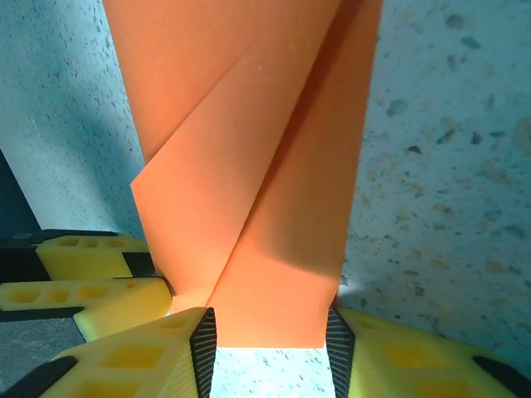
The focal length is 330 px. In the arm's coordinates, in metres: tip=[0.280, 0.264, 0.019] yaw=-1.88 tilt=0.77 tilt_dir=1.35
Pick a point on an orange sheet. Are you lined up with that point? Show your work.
Orange sheet: pixel (247, 94)
Going straight down, the gripper lands at: (297, 300)
Gap right in the image: about -0.016 m
Gap up in the image: about 0.060 m
Image right, in the arm's axes = (cos(yaw), sin(yaw)) = (cos(-1.88), sin(-1.88)) = (-0.304, -0.953)
Image up, in the arm's axes = (-sin(yaw), cos(yaw)) = (0.953, -0.304)
Move = gap right * image right + gap up * image up = -0.016 * (-0.304, -0.953) + 0.060 * (0.953, -0.304) = (0.062, -0.003) m
New position = tip + move = (0.280, 0.264) + (0.062, -0.003) = (0.342, 0.261) m
Distance to move = sqrt(0.062^2 + (-0.003)^2) = 0.062 m
Lined up (within 0.02 m)? 0.062 >= 0.02, so no
